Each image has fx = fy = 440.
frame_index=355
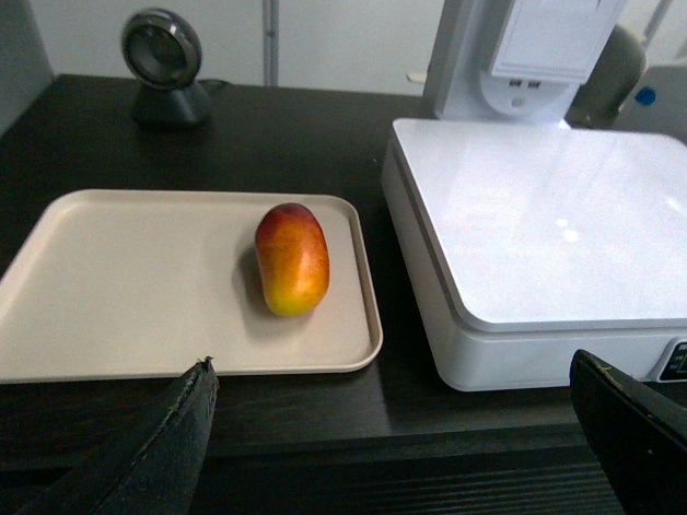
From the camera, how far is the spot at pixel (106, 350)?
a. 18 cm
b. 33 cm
b. 33 cm
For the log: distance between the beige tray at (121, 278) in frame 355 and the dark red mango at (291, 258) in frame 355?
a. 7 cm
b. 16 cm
b. 16 cm
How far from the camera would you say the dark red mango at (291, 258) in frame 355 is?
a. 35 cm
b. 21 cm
a. 35 cm
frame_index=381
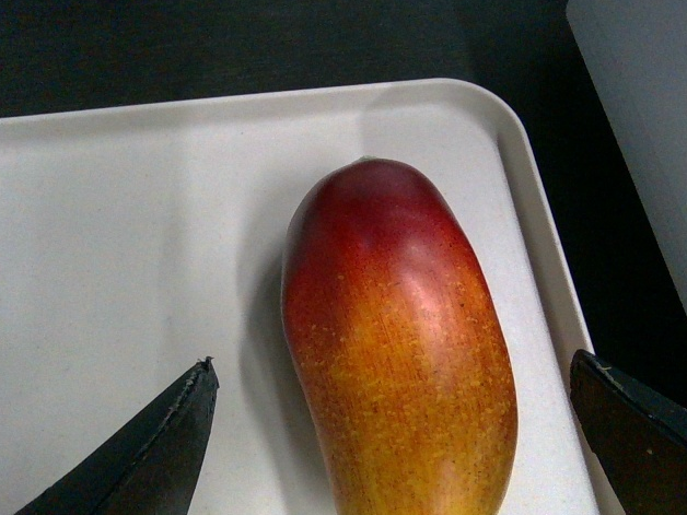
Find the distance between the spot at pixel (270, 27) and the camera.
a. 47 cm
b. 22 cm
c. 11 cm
b. 22 cm
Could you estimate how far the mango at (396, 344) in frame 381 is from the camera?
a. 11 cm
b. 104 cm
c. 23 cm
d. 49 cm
a. 11 cm
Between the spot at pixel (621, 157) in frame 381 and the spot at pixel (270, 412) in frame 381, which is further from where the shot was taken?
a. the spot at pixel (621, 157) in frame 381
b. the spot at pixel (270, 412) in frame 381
a. the spot at pixel (621, 157) in frame 381
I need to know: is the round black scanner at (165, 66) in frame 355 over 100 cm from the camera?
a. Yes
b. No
b. No
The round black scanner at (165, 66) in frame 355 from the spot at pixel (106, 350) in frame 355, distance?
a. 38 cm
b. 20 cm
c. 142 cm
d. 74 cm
a. 38 cm
